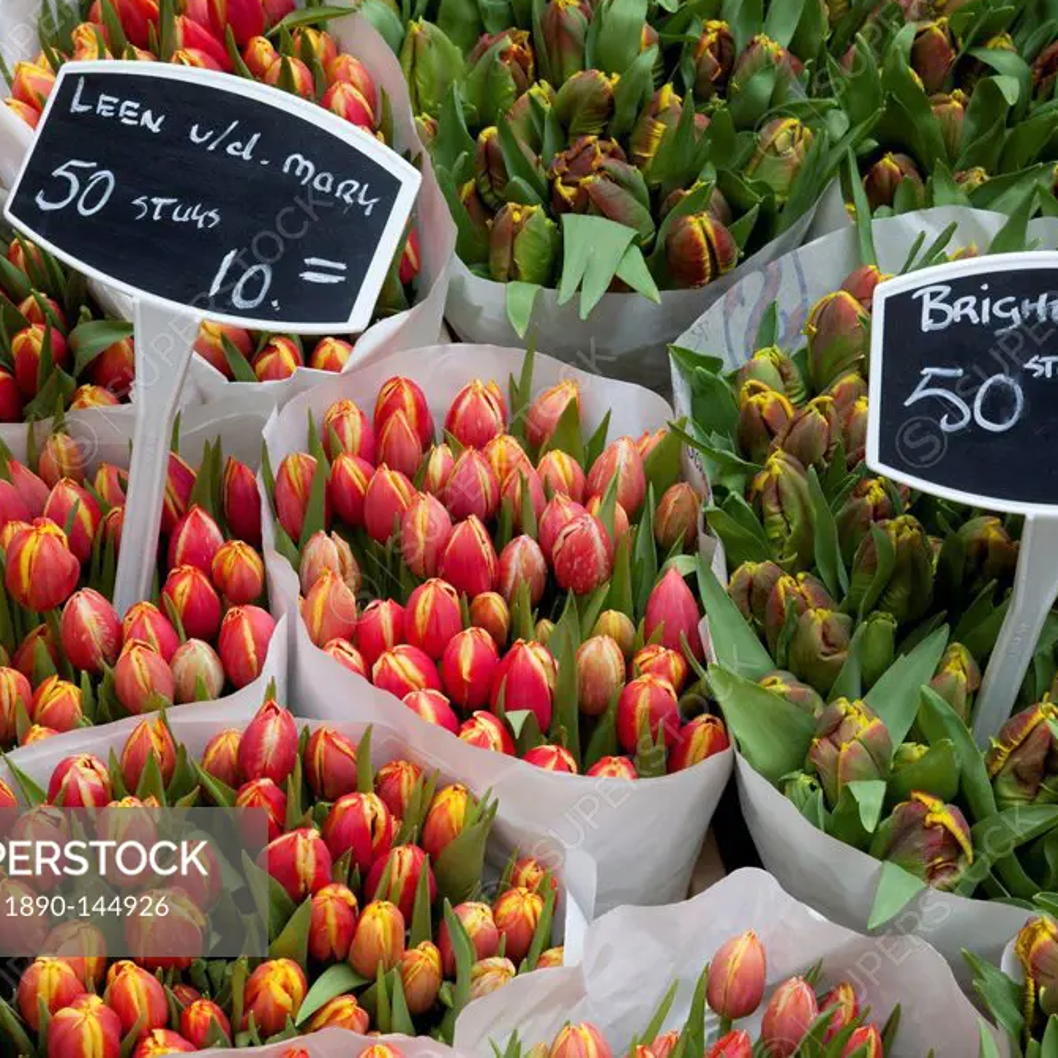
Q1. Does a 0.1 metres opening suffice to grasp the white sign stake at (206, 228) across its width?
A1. no

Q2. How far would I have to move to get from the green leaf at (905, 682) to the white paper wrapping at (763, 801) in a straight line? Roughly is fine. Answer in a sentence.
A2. Taking depth into account, the green leaf at (905, 682) and the white paper wrapping at (763, 801) are 0.1 metres apart.

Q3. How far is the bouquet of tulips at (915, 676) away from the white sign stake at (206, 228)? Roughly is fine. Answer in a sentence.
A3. Measured in 3D, the distance from the bouquet of tulips at (915, 676) to the white sign stake at (206, 228) is 0.4 metres.

